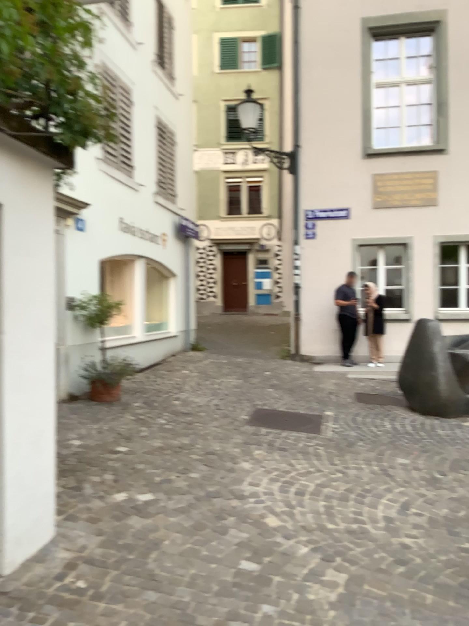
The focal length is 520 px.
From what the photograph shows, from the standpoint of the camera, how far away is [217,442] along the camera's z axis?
15.9 ft

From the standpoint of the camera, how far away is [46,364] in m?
2.80

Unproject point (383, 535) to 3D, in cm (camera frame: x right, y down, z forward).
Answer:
(95, 144, 332)

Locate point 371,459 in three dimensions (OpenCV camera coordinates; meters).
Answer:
(1.25, 1.36, 4.75)

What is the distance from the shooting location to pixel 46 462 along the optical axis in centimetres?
283

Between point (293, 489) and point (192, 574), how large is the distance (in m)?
1.42

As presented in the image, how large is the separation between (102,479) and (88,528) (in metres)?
0.74

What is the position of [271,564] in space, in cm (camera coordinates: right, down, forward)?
(19, 138, 281)

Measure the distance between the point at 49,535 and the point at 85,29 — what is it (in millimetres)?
2708

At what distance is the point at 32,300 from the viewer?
2.70 meters

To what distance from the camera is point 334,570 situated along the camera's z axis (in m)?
2.83

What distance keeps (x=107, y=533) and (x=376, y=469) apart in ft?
8.13

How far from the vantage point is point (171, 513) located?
10.9 feet

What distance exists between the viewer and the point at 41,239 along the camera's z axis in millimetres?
2756

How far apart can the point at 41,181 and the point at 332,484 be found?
3042 mm

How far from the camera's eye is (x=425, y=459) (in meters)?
4.86

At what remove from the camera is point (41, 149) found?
8.94ft
